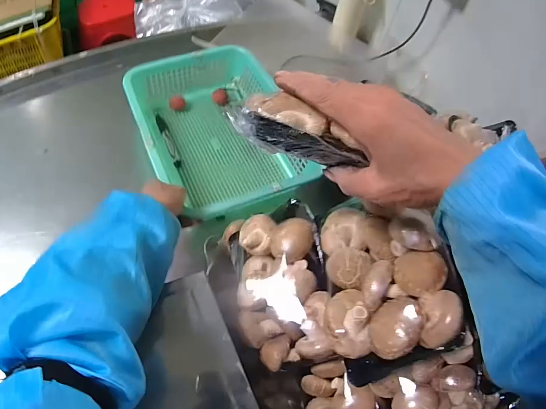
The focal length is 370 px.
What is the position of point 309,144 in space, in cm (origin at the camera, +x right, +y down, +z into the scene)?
(2.6, -4.3, 25.6)

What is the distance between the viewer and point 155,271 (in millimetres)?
341

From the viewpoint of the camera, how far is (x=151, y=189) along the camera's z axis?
45.2 centimetres

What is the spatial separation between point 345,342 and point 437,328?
0.283 ft

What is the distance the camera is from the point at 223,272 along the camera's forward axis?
0.518 m

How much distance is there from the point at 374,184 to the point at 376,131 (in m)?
0.038

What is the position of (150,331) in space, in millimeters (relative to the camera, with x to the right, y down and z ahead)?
(-145, 156, 408)

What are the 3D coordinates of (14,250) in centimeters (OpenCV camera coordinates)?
(-45.5, 8.2, 52.4)

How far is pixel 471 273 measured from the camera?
0.234 meters

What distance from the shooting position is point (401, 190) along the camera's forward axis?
0.235m

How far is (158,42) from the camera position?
771 mm

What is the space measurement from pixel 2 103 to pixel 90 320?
0.673 metres

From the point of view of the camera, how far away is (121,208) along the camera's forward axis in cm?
36.8

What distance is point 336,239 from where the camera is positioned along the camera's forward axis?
0.374 metres

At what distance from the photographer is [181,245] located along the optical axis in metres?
0.593

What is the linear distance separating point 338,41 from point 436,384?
2.611 ft

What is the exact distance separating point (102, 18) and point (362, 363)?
1.655m
